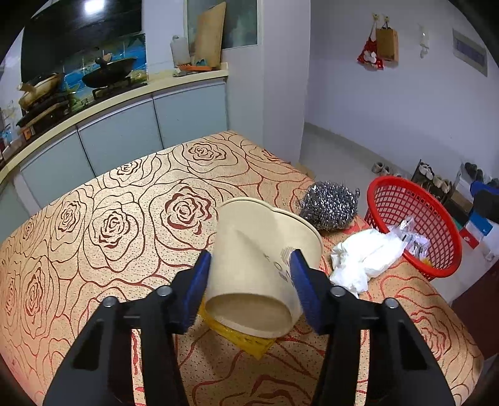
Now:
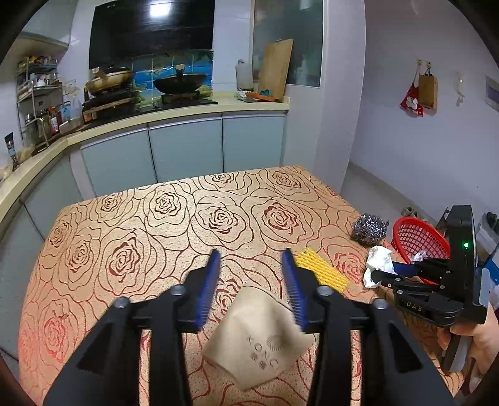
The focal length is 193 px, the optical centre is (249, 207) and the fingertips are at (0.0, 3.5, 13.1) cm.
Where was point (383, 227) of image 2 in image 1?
[350, 202]
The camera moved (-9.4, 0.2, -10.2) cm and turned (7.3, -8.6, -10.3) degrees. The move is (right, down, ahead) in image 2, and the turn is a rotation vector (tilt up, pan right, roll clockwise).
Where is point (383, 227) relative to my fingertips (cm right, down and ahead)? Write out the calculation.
In image 1: (350, 202)
Lens distortion: too large to triangulate
Depth by eye ≈ 25.1 cm
Right of the camera ≈ 21.3 cm
Down from the camera ≈ 3.2 cm
Offset = (right, down, depth) - fingertips = (21.3, 3.2, 25.1) - (0.0, 3.5, 13.1) = (21.3, -0.3, 12.0) cm
Between the fingers? no
